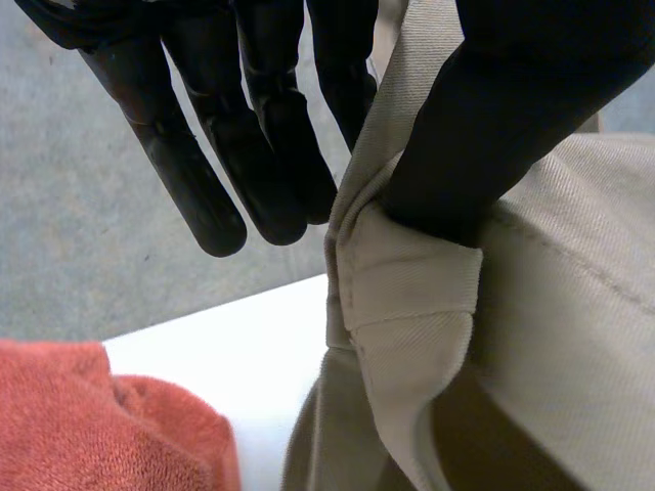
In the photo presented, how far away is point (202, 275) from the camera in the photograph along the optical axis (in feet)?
2.003

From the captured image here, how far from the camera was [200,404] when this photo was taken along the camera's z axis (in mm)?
310

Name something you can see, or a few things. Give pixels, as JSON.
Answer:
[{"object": "orange towel", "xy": [93, 431]}, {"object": "tan garment", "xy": [409, 308]}]

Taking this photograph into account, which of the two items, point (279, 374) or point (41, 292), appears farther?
point (41, 292)

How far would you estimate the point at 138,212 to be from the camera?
22.22 inches

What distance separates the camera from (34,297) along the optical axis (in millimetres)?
536

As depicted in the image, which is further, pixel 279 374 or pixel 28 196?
pixel 28 196

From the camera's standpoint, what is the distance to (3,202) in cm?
50.7

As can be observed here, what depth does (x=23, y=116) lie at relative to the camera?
0.500 meters

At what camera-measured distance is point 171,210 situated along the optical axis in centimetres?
57.9

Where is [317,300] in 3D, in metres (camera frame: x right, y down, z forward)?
(-0.015, 0.071, 0.555)

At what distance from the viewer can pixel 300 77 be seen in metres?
0.614

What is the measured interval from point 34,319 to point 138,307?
0.130 meters

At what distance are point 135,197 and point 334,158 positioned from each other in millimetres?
304

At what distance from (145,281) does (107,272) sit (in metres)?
0.051

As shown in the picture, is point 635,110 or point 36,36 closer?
point 36,36

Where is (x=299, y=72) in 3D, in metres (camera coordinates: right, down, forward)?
(-0.045, -0.271, 0.612)

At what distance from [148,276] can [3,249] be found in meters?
0.178
